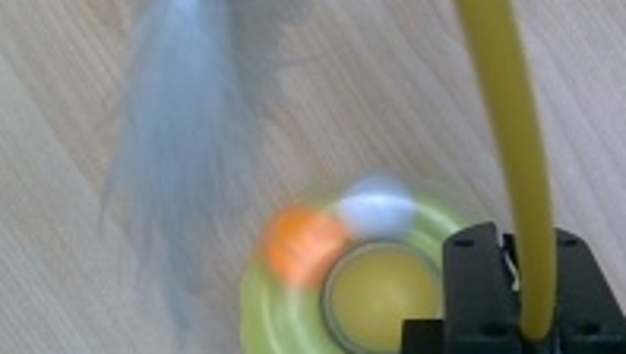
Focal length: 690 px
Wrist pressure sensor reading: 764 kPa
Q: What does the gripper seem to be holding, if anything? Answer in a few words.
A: A curved yellow rod
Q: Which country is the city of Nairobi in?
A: Nairobi is in Kenya.
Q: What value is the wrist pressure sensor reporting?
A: The wrist pressure sensor reports 764 kPa.
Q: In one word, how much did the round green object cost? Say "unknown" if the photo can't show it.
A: Unknown
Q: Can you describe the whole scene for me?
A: The blurry photo looks at a pale wood-grain surface with a round green object on it, along with an orange ball-like shape and a whitish one. A fluffy grey-white thing like a feather hangs in from the top left. On the right, a curved yellow rod runs down to a black gripper.
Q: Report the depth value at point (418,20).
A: 10.9 in.
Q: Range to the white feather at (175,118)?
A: 10.8 in.
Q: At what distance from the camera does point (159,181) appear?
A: 10.7 in.
